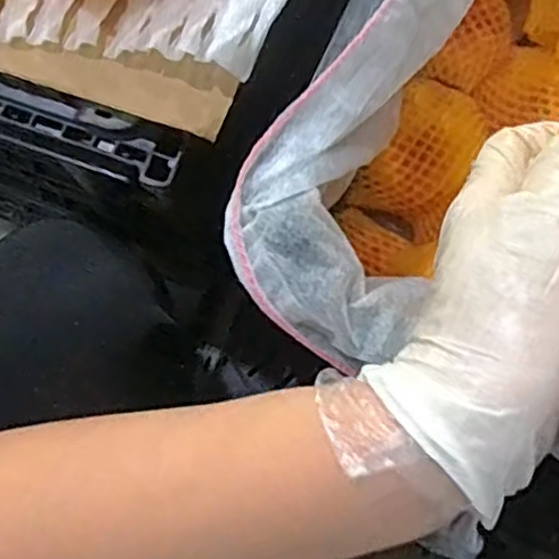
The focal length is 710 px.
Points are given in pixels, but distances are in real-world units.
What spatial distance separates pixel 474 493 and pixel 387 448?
1.07 inches

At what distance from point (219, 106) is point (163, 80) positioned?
0.031 metres

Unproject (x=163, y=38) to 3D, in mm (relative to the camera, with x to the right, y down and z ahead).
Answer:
(-54, -112, 316)

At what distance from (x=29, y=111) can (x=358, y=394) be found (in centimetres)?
22.3

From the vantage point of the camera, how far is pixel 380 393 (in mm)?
222

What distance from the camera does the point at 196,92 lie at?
1.055 feet

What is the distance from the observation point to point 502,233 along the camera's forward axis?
21.9 cm

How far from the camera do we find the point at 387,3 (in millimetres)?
290

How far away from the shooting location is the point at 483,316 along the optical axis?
21.5cm

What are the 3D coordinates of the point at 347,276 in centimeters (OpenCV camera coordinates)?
(2.5, -0.2, 27.5)

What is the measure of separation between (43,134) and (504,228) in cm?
22.8

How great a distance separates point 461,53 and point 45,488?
0.410m

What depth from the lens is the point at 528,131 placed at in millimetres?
274

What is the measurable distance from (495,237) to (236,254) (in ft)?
0.330

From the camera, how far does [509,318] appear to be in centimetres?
21.1

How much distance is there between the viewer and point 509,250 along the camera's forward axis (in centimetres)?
21.7

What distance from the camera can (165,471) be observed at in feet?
0.796

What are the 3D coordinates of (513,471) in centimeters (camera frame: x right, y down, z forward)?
(6.7, 5.4, 22.1)
